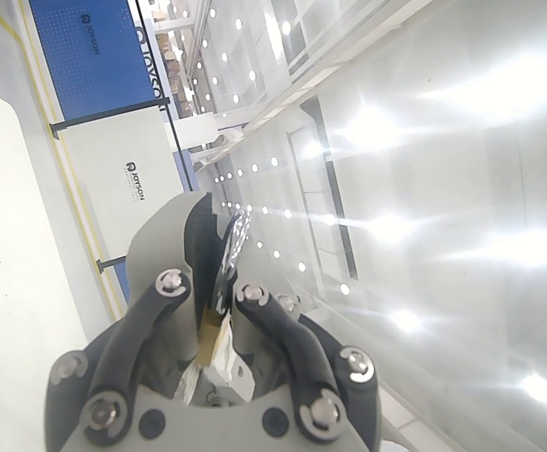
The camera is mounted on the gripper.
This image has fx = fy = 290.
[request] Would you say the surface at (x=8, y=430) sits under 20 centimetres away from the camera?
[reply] Nope.
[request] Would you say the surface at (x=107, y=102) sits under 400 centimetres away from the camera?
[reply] Yep.
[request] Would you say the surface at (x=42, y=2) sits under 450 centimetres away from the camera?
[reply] Yep.
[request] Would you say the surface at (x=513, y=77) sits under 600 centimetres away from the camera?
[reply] Yep.
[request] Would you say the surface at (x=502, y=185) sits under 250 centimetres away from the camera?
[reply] Nope.
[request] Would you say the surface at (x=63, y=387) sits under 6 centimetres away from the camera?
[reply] Nope.
